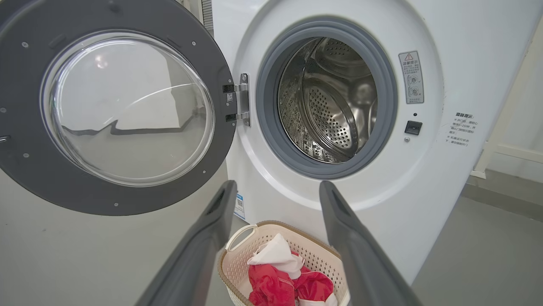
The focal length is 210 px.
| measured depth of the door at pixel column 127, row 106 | 16 in. |
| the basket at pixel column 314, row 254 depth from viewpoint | 22 in. |
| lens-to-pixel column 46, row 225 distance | 32 in. |
